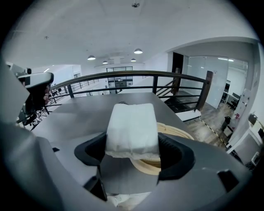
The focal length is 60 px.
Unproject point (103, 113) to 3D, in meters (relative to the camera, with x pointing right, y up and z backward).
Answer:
(-0.212, -0.071, -0.431)

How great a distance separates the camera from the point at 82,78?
0.727 m

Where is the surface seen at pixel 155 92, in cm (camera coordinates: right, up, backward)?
(36.2, 18.4, -94.3)

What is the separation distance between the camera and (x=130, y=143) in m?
0.067

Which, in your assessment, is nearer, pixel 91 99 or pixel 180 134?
pixel 180 134

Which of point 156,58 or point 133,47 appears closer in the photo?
point 156,58

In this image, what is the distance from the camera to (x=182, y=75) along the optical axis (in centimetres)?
85.4

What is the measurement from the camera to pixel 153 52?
3.616 metres

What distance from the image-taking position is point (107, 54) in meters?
5.040

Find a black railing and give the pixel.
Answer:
(136, 76)

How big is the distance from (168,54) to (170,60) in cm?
35.3

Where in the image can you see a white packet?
[132, 124]

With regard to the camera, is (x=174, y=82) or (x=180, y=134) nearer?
(x=180, y=134)

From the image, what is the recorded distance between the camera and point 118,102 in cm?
58.5

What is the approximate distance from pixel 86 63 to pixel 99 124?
7.514 metres

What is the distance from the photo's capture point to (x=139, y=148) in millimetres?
63

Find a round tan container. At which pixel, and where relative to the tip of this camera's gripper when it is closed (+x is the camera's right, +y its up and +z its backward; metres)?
(178, 132), offset (0.174, -0.053, -0.078)

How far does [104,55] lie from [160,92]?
21.430 feet

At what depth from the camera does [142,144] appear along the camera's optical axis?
0.065 meters

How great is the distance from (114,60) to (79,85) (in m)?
4.150
